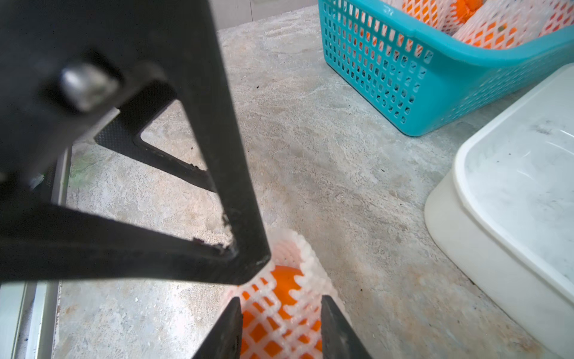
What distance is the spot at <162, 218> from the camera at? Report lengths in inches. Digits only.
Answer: 8.2
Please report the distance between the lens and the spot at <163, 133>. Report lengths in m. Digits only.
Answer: 0.272
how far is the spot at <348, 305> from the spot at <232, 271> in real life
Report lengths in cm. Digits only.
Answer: 13.4
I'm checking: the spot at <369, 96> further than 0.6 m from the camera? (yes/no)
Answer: No.
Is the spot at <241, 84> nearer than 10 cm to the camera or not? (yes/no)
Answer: No.
